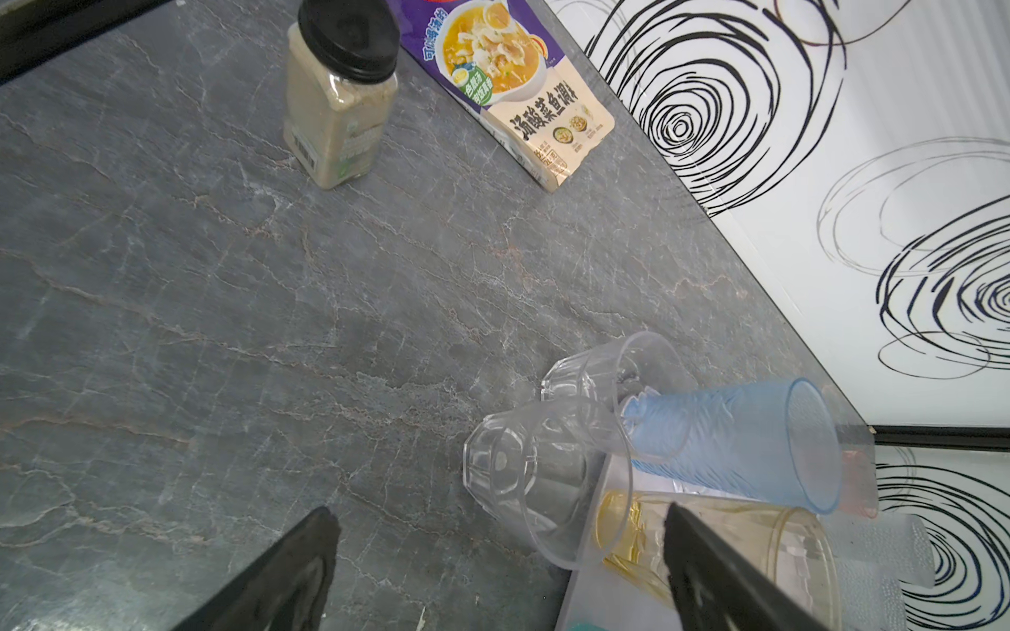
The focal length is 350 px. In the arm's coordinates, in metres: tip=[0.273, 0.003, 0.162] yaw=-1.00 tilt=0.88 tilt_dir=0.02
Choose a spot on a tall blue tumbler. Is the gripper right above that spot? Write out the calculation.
Tall blue tumbler: at (748, 439)
Spot straight below the gripper: (369, 459)
Error right in the image ≈ 0.216 m
Error up in the image ≈ 0.010 m
Image right, in the arm's axes = (cos(yaw), sin(yaw)) = (cos(-1.00), sin(-1.00)) = (0.540, -0.841)
Image up, in the arm's axes = (-sin(yaw), cos(yaw)) = (0.841, 0.540)
Move = error right × image right + error up × image up = 0.216 × (0.540, -0.841) + 0.010 × (0.841, 0.540) = (0.125, -0.176) m
New position = tip + move = (0.273, 0.003) + (0.125, -0.176) = (0.398, -0.173) m
Distance to move = √(0.125² + (-0.176)²) = 0.216 m
Lined up (within 0.02 m)? 0.216 ≥ 0.02, so no
